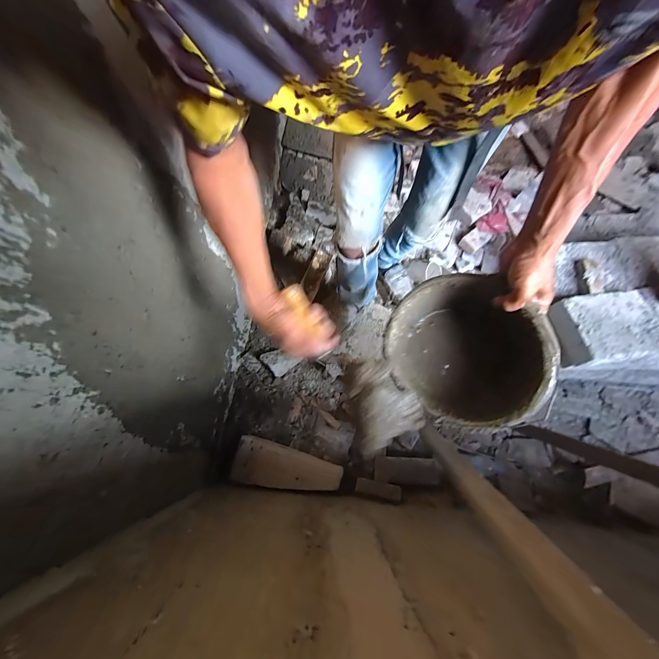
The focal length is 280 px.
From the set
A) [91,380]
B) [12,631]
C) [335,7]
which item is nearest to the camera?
[335,7]

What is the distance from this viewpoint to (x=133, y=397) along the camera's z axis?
1.673ft

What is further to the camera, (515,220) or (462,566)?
(515,220)

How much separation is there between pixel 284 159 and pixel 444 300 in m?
1.076

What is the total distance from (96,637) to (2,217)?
446 mm

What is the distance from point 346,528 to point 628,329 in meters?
0.931

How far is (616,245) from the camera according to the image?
952 mm

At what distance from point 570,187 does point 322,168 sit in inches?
45.55

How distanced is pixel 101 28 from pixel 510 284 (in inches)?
24.37

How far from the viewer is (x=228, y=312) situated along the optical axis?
2.946 ft

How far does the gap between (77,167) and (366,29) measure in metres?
0.377

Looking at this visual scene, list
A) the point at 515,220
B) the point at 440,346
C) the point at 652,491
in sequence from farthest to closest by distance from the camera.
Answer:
1. the point at 515,220
2. the point at 652,491
3. the point at 440,346

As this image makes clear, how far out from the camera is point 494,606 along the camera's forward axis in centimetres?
47.5

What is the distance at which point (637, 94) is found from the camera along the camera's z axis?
0.915 feet

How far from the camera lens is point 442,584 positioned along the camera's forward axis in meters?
0.564

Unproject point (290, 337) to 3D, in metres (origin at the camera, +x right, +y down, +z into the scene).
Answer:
(-0.060, 0.012, 0.431)

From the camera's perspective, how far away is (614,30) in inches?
7.16

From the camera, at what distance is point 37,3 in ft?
0.927

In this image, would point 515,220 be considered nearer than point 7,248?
No

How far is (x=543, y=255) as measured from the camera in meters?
0.370

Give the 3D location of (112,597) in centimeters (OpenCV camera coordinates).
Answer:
(-26.8, 33.1, 35.1)

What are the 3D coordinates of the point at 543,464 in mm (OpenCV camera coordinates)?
(710, 448, 942)
